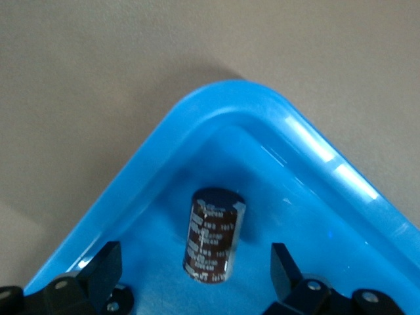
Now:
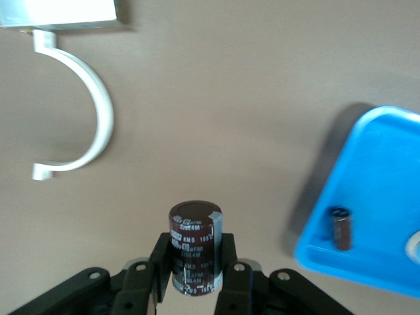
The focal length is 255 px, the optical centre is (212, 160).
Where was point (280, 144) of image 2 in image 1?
[19, 92]
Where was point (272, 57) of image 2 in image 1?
out of view
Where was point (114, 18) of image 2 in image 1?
out of view
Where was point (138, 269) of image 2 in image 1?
on the gripper
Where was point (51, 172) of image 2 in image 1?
out of view
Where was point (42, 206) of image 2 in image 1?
out of view
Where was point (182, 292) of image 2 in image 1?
moved
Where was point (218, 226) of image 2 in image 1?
moved
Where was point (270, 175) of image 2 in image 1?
out of view
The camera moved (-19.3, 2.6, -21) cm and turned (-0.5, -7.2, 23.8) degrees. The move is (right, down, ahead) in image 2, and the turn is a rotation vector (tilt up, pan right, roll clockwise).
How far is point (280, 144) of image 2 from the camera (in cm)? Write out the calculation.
Same point in image 1: (19, 92)
Lens distortion: small
Corrected for the turn = (19, 92) rotated by (0.5, 7.2, -23.8) degrees = (54, 166)
Shift in x = 54 − 280 = -226 px
Pixels from centre = 54 − 212 = -158 px
Depth = (focal length × move right − pixels from centre × move ahead) ÷ shift = (255 × (-19.3) − (-158) × (-21)) ÷ (-226) = (-4921.5 − 3318) ÷ (-226) = -8239.5 ÷ (-226) = 36.5 cm
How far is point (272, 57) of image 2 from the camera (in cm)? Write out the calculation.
Same point in image 1: out of view, so can't triangulate
Estimated depth ≈ 32.6 cm
